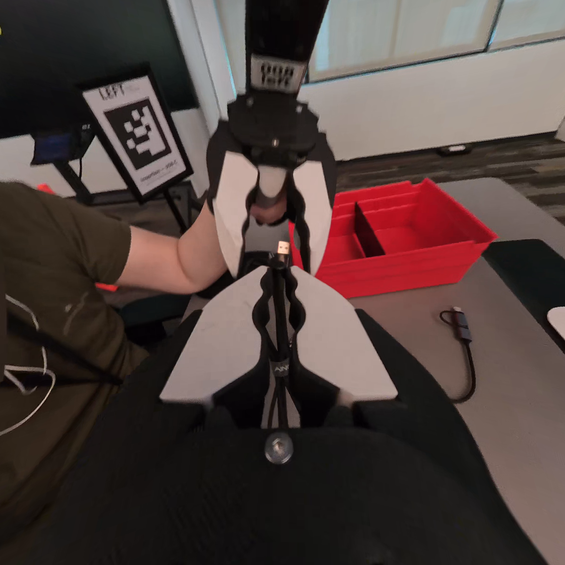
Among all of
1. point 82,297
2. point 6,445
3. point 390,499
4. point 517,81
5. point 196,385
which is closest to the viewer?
point 390,499

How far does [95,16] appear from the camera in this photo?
964 mm

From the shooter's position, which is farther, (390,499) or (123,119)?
(123,119)

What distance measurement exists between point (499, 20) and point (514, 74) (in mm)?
443

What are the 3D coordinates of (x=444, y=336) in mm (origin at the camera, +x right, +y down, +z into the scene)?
(241, 81, 353)

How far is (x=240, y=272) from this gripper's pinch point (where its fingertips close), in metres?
0.036

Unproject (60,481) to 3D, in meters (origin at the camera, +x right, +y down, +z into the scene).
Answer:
(-0.282, 0.252, 0.301)

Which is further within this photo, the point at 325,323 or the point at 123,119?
the point at 123,119

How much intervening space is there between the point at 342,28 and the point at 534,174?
80.15 inches

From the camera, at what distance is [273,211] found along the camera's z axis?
0.239 metres

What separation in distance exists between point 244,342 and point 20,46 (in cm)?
182.4

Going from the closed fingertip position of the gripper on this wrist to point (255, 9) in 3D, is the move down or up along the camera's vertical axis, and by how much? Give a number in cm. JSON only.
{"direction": "up", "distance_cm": 14.1}

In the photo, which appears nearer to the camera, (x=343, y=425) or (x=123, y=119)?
(x=343, y=425)

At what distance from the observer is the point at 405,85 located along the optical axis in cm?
220.3

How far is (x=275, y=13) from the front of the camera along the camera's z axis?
0.428 ft

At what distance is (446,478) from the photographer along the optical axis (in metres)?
0.046

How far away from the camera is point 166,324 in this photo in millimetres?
779

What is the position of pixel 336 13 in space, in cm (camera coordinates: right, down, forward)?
(44.5, -222.8, 196.2)

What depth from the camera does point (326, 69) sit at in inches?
86.57

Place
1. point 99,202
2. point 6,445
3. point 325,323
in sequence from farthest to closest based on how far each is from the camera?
1. point 99,202
2. point 6,445
3. point 325,323

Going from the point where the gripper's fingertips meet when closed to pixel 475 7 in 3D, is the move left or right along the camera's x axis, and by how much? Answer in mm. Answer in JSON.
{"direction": "right", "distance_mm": 1544}

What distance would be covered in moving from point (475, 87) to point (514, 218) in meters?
2.685

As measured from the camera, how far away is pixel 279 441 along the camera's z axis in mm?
52

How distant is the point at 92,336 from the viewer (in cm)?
36.8

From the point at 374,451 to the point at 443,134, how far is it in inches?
129.90

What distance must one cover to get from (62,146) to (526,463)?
6.575 ft

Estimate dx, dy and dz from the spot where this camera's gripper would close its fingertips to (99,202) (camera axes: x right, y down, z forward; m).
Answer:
(-1.279, -0.553, 1.517)
